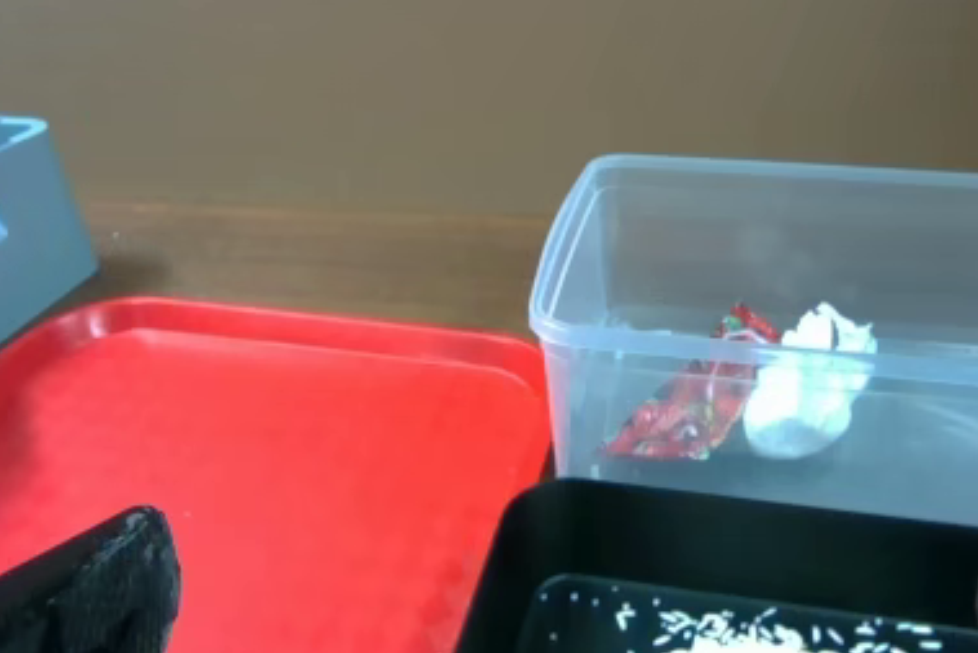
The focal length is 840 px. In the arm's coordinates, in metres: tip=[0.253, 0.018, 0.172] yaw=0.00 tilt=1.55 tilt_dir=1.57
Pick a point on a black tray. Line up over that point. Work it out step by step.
Black tray: pixel (731, 545)
Going straight down, the gripper lands: below the image
Error right in the image ≈ 0.058 m
Error up in the image ≈ 0.161 m
Image right, in the arm's axes = (cos(yaw), sin(yaw)) = (cos(0.00), sin(0.00)) = (1.000, 0.000)
Image up, in the arm's axes = (-sin(yaw), cos(yaw)) = (0.000, 1.000)
Move = error right * image right + error up * image up = 0.058 * (1.000, 0.000) + 0.161 * (0.000, 1.000) = (0.058, 0.161) m
New position = tip + move = (0.253, 0.018) + (0.058, 0.161) = (0.311, 0.179) m
Distance to move = sqrt(0.058^2 + 0.161^2) = 0.171 m
Lined up already (within 0.02 m)? 0.171 >= 0.02, so no
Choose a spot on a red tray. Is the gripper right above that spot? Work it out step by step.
Red tray: pixel (331, 440)
Going straight down, the gripper lands: below the image
Error right in the image ≈ -0.116 m
Error up in the image ≈ 0.247 m
Image right, in the arm's axes = (cos(yaw), sin(yaw)) = (cos(0.00), sin(0.00)) = (1.000, 0.000)
Image up, in the arm's axes = (-sin(yaw), cos(yaw)) = (0.000, 1.000)
Move = error right * image right + error up * image up = -0.116 * (1.000, 0.000) + 0.247 * (0.000, 1.000) = (-0.116, 0.247) m
New position = tip + move = (0.253, 0.018) + (-0.116, 0.247) = (0.137, 0.265) m
Distance to move = sqrt((-0.116)^2 + 0.247^2) = 0.273 m
Lined up (within 0.02 m)? 0.273 >= 0.02, so no
